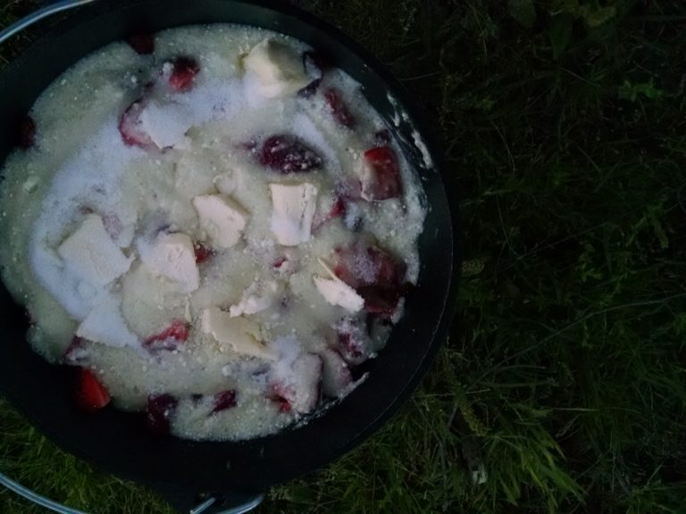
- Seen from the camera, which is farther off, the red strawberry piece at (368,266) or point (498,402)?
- Point (498,402)
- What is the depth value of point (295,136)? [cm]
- About 69.1 cm
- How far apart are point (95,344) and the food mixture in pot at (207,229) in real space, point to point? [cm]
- About 9.2 cm
